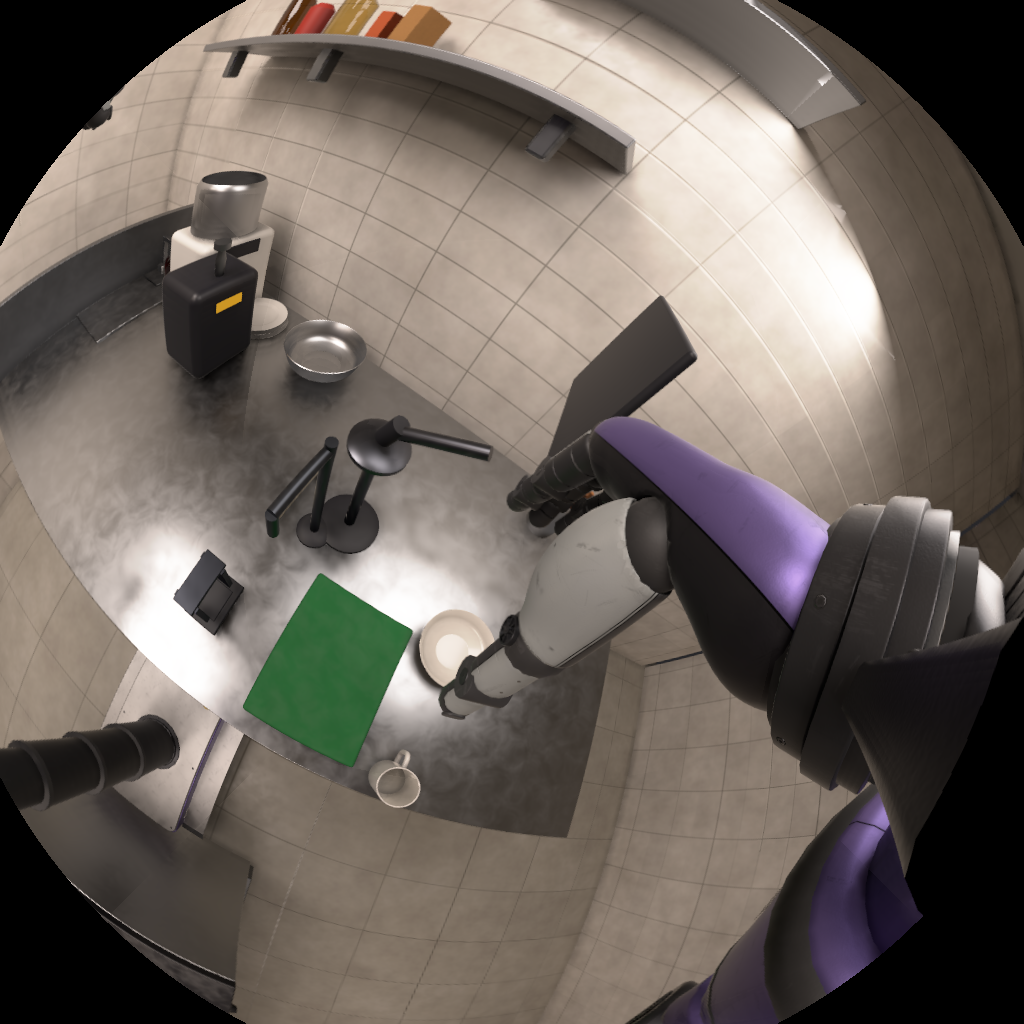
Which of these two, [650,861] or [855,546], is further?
[650,861]

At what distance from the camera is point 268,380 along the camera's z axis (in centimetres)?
82.0

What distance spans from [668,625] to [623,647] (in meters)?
0.477

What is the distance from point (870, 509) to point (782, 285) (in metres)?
1.026

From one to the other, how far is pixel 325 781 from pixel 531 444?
169.2 centimetres

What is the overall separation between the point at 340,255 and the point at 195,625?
46.58 inches

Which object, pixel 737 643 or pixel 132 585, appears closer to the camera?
pixel 737 643

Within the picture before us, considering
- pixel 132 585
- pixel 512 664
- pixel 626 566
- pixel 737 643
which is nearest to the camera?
pixel 737 643

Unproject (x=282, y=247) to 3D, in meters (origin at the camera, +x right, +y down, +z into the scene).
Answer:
(-0.878, -1.012, 0.846)

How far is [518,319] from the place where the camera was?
932 millimetres

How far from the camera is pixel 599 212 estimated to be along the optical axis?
0.639 metres

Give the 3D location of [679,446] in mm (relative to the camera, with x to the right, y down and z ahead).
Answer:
(71, -28, 133)

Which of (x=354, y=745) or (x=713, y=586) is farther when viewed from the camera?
(x=354, y=745)

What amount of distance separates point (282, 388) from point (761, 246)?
55.35 inches

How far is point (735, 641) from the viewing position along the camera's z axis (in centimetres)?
7.8

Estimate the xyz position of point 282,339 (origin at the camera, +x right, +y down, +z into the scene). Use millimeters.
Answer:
(-785, -590, 905)

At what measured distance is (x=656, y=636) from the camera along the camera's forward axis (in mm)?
2029

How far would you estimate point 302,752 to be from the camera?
498 mm

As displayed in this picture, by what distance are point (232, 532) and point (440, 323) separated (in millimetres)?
866

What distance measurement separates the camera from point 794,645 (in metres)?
0.061

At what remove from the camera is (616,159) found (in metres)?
0.443

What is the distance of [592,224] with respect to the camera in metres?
0.669

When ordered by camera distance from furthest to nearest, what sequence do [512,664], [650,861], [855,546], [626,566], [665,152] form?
[650,861], [665,152], [512,664], [626,566], [855,546]
